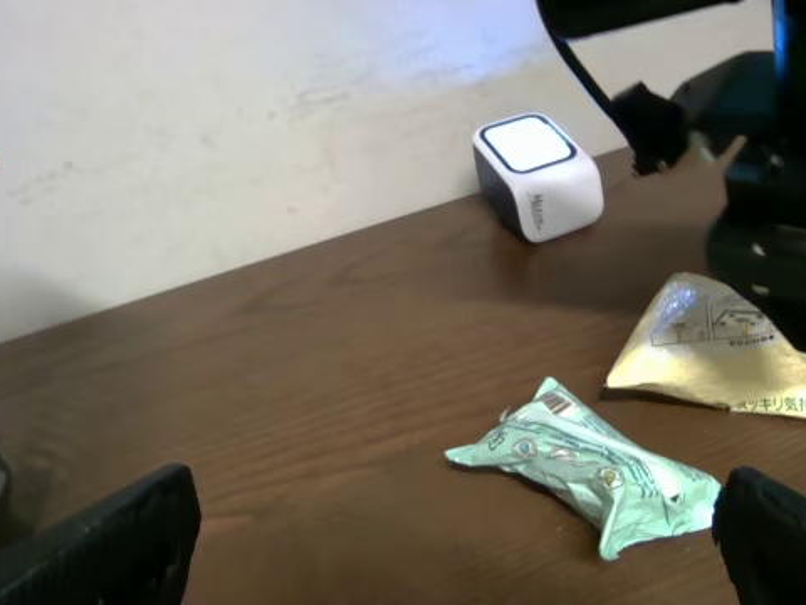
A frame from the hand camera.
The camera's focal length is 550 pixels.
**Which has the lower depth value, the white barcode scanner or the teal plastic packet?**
teal plastic packet

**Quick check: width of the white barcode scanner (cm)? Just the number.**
10.7

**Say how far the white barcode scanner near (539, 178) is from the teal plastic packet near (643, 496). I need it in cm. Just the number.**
30.5

